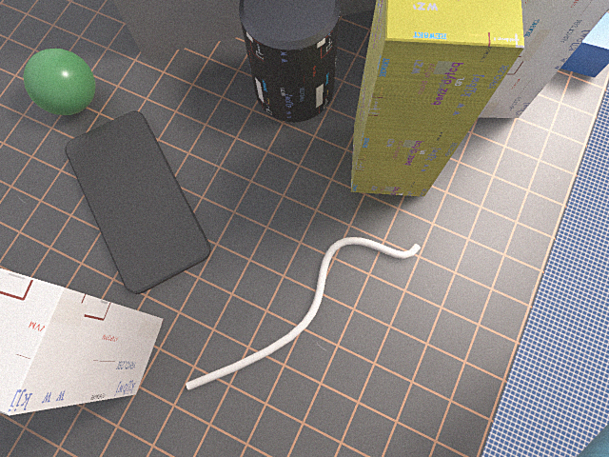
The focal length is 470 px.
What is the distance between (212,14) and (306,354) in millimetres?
312

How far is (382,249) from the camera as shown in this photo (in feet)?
1.28

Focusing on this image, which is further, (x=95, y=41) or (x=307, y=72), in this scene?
(x=95, y=41)

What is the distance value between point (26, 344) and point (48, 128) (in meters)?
0.28

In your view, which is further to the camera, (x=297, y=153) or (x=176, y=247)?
(x=297, y=153)

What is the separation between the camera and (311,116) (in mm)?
425

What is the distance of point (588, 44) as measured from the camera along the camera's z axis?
0.41 meters

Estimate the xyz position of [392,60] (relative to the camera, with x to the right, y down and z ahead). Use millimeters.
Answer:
(44, -84, 233)

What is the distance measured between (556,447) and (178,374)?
1000mm

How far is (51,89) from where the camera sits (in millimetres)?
390

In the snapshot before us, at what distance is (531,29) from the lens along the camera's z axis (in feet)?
1.04

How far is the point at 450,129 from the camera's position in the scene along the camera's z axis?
29.4cm

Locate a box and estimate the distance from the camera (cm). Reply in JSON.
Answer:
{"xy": [427, 87], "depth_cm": 25.2}

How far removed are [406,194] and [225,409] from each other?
9.14 inches

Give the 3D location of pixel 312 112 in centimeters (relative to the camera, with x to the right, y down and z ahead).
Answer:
(0.7, -10.4, 41.9)

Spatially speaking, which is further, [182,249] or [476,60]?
[182,249]

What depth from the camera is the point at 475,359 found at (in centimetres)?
37.0

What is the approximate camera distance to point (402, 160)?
13.45 inches
